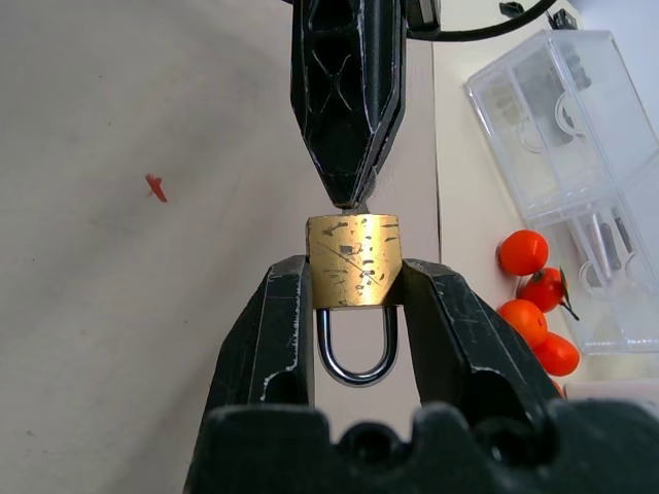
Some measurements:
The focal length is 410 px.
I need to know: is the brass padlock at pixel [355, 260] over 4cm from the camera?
yes
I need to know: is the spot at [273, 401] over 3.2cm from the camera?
yes
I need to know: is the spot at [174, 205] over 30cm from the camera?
no
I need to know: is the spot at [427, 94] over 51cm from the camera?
no
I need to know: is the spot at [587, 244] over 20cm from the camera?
yes
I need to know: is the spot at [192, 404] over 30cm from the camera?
no
